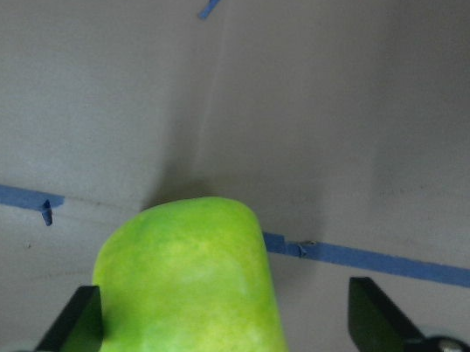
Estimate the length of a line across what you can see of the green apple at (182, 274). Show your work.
Actual size ≈ 7.2 cm
Edges: (93, 274), (270, 274)
Apparent size = 270 - 93 = 177 px
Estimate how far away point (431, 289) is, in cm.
20.5
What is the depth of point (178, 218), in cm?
16.3
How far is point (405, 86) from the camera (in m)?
0.187
